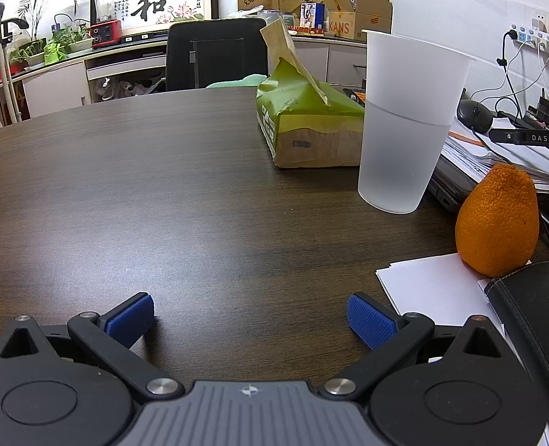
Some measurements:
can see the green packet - True.
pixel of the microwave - Can't see any microwave.
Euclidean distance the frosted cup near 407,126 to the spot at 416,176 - 1.6 inches.
